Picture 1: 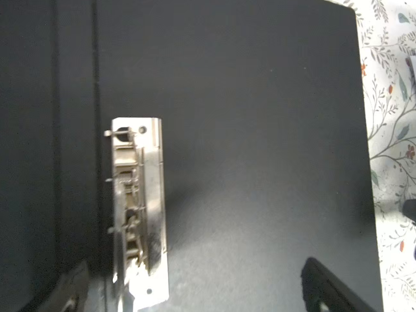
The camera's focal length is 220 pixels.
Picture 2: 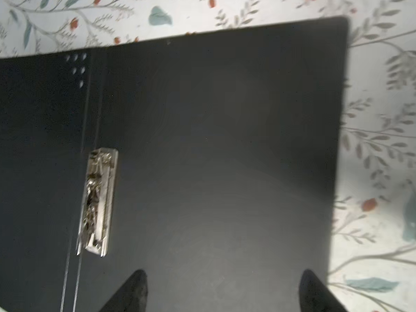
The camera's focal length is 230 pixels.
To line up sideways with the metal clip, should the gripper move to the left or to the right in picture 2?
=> left
